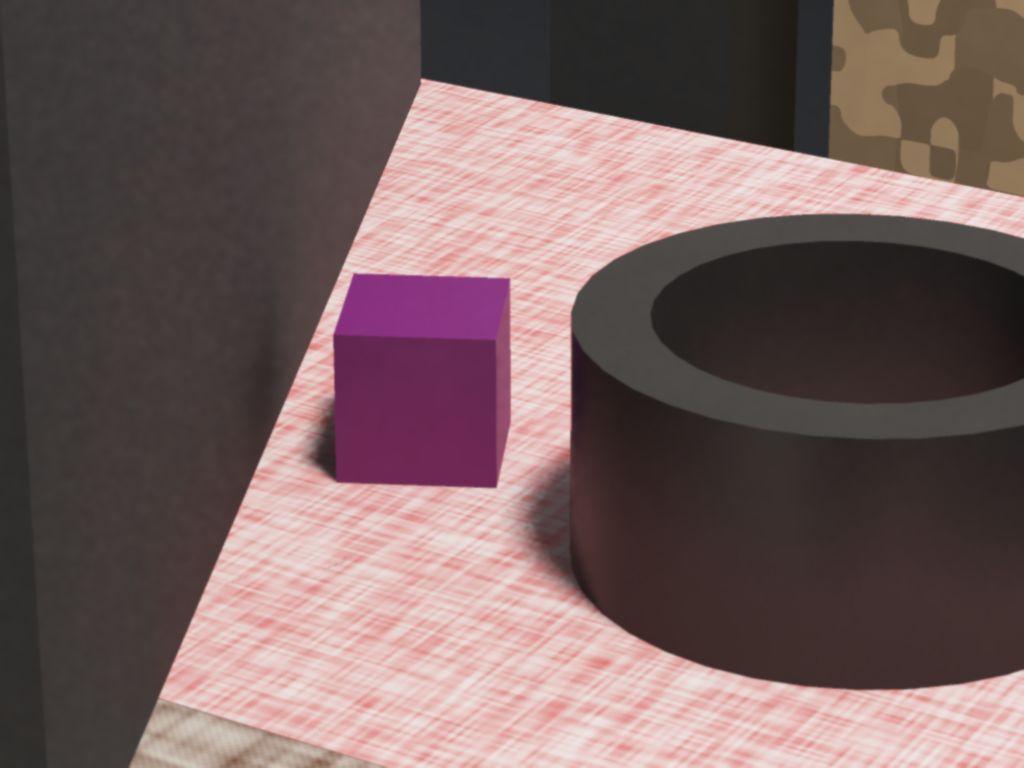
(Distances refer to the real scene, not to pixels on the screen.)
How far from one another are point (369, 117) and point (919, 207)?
12.9 centimetres

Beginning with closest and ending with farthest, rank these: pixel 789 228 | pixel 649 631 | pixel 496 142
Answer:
1. pixel 649 631
2. pixel 789 228
3. pixel 496 142

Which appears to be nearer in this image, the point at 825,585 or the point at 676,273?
the point at 825,585

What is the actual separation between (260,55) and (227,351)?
0.198 ft

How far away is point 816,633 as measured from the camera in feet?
2.088

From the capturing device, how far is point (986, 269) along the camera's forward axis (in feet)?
2.276

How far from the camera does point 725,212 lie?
33.43 inches

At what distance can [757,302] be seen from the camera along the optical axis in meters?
0.704

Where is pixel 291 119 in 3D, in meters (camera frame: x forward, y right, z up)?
(0.744, -0.044, 0.053)

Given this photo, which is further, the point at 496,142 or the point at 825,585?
the point at 496,142

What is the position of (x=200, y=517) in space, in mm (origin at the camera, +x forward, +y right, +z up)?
(668, -56, -24)

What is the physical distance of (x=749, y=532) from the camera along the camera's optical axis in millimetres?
633

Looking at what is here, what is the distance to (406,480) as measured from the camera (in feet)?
2.347

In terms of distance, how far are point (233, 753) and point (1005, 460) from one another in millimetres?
140

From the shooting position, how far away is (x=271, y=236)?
72.8cm

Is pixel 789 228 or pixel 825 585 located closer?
pixel 825 585

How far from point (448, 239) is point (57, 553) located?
0.946 feet

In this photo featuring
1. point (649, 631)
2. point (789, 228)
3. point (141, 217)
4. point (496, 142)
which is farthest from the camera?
point (496, 142)

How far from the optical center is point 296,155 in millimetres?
752

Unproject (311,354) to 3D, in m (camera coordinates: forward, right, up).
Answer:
(0.775, -0.042, 0.006)

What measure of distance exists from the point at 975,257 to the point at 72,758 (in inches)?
8.42

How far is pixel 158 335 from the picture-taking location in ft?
2.046

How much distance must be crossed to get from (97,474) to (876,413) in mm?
137
